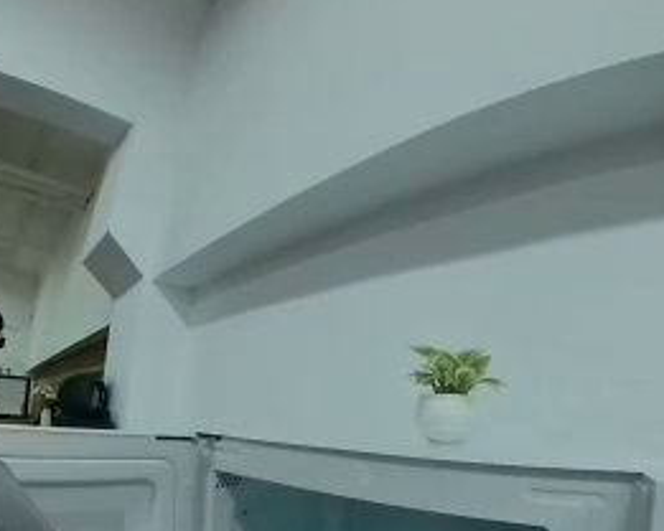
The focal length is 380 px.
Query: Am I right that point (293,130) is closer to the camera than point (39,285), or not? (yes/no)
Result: yes
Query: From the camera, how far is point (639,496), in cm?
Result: 12.7 cm
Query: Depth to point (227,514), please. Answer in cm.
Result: 30.2 cm
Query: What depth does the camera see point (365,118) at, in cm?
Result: 74.0 cm
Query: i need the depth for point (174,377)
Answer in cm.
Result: 123.3 cm
